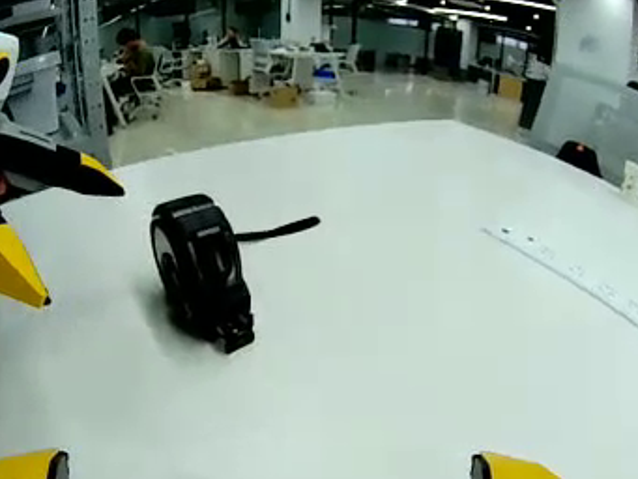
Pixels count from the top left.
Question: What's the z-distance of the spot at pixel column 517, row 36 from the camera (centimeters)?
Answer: It's about 484.1 cm away.

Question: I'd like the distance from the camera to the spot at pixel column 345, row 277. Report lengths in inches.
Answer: That's 13.6 in.

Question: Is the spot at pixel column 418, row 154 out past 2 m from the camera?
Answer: no

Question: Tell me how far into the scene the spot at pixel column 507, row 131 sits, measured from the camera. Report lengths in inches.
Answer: I'd say 158.0 in.

